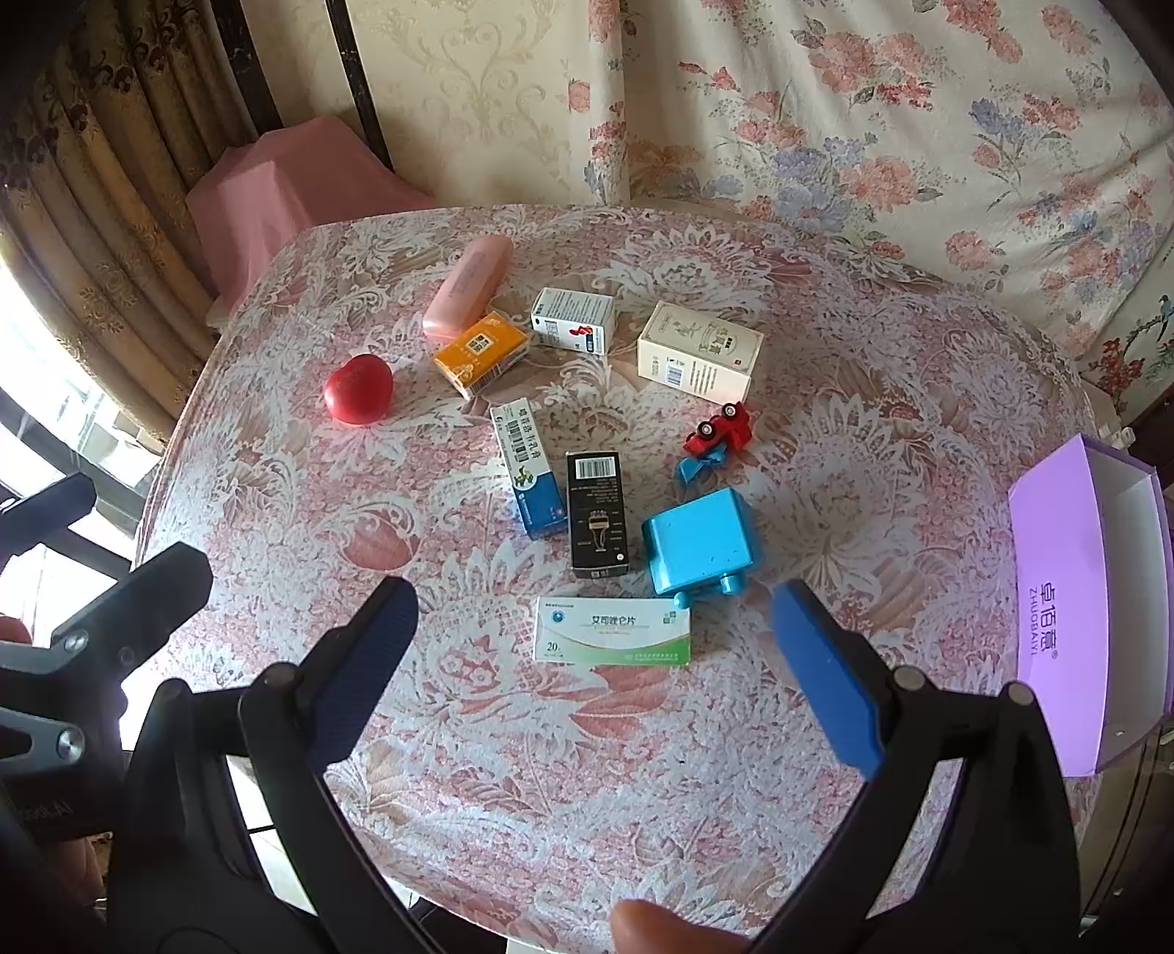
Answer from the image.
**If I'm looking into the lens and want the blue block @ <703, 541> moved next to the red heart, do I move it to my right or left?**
Right

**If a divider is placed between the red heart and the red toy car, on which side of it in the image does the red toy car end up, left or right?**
Right

